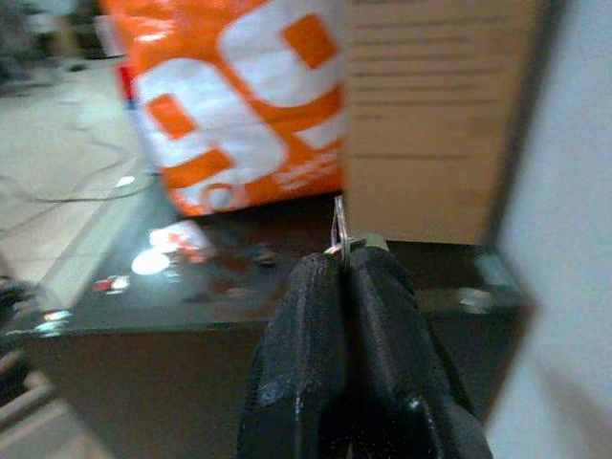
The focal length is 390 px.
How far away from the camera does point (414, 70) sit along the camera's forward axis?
0.336 m

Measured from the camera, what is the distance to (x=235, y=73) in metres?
0.433

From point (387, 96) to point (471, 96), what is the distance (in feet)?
0.240

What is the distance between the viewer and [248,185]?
0.501 meters

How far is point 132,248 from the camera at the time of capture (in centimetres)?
52.3

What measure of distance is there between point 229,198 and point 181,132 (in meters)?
0.102

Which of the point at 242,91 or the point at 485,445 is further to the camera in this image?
the point at 242,91

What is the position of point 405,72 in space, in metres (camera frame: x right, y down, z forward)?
(0.089, -0.136, 0.339)

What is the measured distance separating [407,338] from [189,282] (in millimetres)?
428

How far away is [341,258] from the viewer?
0.091 m

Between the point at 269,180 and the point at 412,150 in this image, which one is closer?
the point at 412,150

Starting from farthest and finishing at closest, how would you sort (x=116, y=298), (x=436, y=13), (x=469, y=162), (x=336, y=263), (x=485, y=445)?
(x=116, y=298)
(x=469, y=162)
(x=436, y=13)
(x=336, y=263)
(x=485, y=445)

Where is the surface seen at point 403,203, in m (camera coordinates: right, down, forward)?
(0.105, -0.024, 0.411)

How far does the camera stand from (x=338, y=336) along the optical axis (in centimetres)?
6.5

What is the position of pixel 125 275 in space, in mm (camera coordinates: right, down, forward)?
(-224, 62, 481)

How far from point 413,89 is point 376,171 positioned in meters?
0.089

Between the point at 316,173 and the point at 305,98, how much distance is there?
0.095m

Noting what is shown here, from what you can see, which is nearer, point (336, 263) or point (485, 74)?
point (336, 263)

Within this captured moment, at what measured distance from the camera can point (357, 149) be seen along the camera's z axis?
38.9cm

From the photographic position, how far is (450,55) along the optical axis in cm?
32.5

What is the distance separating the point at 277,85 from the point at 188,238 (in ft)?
0.766

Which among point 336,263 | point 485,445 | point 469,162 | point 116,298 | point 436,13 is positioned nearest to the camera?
point 485,445

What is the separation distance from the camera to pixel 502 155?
0.364 meters
